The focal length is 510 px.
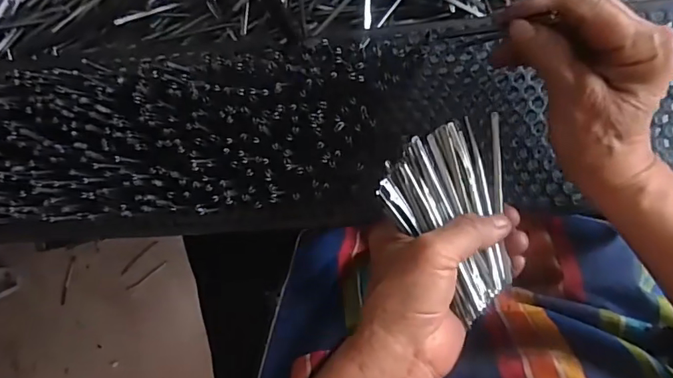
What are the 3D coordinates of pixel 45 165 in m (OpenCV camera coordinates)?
(-0.206, -0.016, 0.356)

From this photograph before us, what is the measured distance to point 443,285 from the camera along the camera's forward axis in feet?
0.945

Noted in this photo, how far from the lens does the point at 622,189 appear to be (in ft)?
0.961

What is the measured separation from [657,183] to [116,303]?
39.66 inches

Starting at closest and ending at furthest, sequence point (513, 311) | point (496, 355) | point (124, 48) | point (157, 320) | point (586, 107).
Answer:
point (586, 107), point (496, 355), point (513, 311), point (124, 48), point (157, 320)

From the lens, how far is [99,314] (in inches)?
40.88

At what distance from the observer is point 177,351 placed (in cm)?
101.6

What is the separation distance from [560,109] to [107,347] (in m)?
1.022

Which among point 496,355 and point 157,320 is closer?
point 496,355

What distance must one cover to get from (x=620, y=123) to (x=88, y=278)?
1026 mm

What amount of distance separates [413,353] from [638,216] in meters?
0.152

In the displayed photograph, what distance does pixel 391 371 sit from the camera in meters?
0.283

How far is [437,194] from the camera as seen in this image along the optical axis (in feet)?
1.037

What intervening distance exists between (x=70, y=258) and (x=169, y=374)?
311mm

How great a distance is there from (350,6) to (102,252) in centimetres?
81.5

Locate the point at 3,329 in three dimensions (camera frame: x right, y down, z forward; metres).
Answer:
(-0.692, 0.293, 1.044)

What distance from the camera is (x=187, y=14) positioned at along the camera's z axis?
451mm

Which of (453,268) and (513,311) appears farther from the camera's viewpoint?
(513,311)

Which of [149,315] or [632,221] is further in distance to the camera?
[149,315]

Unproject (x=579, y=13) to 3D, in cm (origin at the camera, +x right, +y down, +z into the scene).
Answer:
(12.7, -9.2, 26.9)

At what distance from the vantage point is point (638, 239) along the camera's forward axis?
30.4 centimetres

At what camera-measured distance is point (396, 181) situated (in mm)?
311

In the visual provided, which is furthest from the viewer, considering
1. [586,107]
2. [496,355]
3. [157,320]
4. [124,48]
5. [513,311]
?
[157,320]
